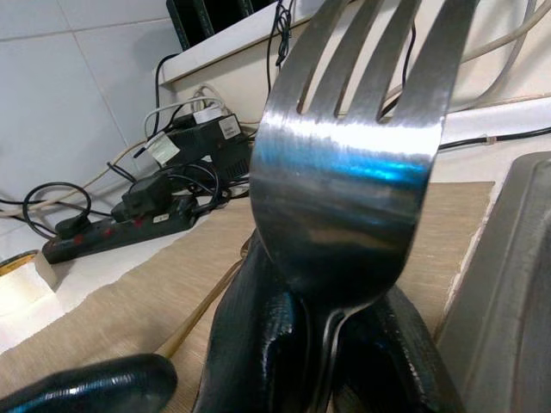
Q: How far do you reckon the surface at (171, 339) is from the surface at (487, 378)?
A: 0.198 m
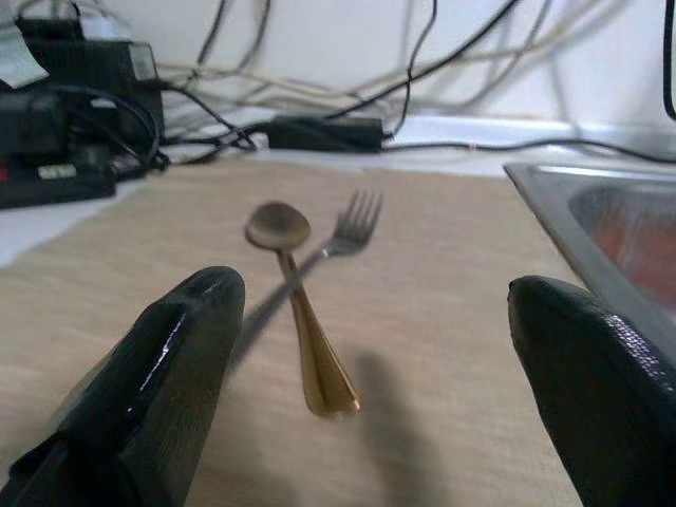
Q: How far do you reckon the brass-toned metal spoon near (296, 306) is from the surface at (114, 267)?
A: 0.118 m
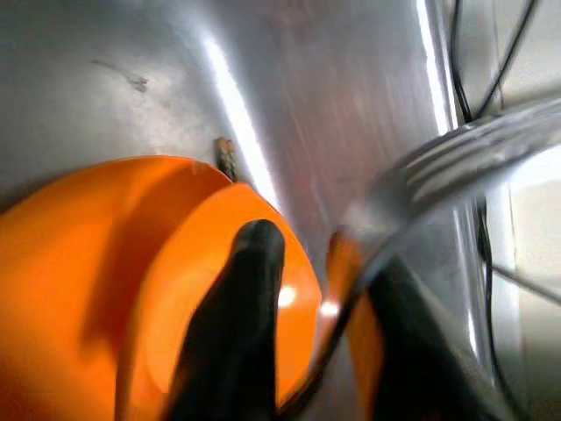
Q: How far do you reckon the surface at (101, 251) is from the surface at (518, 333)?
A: 0.471 m
